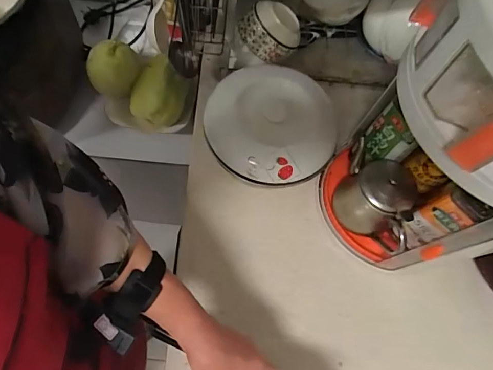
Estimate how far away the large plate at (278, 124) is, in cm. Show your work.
Endpoints: (203, 124), (337, 124)
True span: about 19.6 cm
Span in the image = 337 - 203 = 134 px
Focal length: about 390 px
Depth = focal length * true span / span in the image = 390 * 19.6 / 134 = 57.0 cm
